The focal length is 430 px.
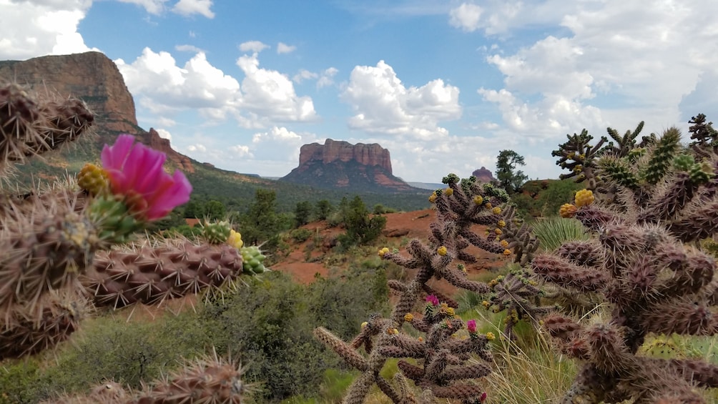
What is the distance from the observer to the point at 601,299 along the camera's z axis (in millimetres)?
5973

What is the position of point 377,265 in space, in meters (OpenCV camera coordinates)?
(0.87, 2.93, 19.70)

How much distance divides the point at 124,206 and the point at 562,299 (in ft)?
22.6

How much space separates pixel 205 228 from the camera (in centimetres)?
203

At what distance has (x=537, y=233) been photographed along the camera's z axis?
29.7 ft

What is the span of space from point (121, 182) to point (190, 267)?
27.8 inches

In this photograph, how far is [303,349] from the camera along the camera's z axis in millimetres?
8414

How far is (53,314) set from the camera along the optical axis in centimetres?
174

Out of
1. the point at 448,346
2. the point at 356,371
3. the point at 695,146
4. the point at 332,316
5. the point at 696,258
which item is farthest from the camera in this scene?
the point at 332,316

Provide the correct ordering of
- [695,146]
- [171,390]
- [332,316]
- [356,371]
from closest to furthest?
[171,390]
[695,146]
[356,371]
[332,316]

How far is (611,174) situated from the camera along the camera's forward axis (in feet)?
9.98

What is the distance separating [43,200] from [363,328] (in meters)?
3.30

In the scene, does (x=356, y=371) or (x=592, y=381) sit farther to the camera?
(x=356, y=371)

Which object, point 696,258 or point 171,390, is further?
point 696,258

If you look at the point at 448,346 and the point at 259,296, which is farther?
the point at 259,296

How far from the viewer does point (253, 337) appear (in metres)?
8.55

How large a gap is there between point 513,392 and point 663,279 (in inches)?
93.6

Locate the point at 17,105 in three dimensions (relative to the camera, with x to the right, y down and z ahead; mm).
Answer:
(-1112, -314, 1394)

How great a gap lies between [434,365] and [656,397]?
6.02 feet

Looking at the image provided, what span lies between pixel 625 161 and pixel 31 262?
3980mm

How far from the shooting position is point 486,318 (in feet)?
23.7

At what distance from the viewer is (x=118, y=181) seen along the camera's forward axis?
1218mm

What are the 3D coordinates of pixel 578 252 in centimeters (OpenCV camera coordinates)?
(141, 32, 274)
